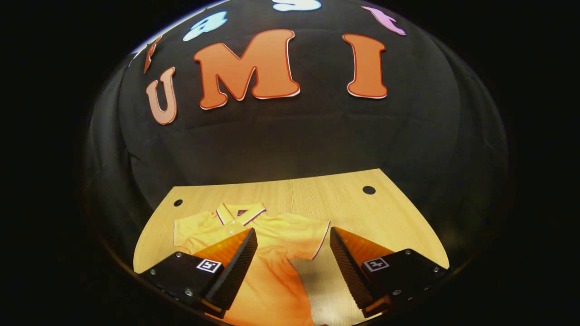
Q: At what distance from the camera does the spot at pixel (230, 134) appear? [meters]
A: 0.498 m
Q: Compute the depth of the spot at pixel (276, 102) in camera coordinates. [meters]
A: 0.428 m
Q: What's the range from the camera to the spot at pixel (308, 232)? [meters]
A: 0.372 m
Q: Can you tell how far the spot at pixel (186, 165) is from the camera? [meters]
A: 0.588 m
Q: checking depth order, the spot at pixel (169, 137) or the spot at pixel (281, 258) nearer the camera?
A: The spot at pixel (281, 258)
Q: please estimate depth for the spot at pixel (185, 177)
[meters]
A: 0.635 m
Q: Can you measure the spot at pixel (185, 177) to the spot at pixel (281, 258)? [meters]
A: 0.677 m
